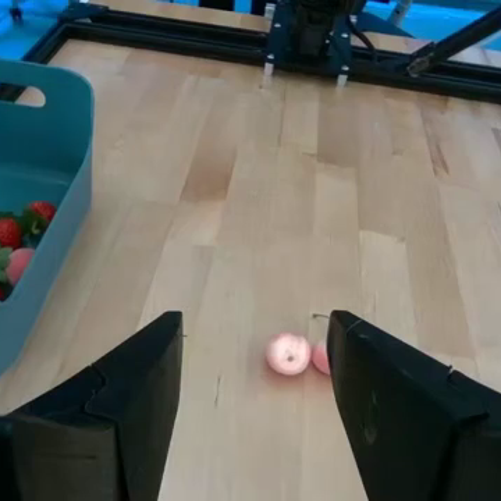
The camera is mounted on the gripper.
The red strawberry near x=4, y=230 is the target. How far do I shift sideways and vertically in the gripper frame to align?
19.4 centimetres to the left and 5.7 centimetres down

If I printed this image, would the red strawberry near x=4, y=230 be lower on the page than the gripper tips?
no

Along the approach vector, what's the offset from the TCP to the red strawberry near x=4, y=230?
27.4 centimetres

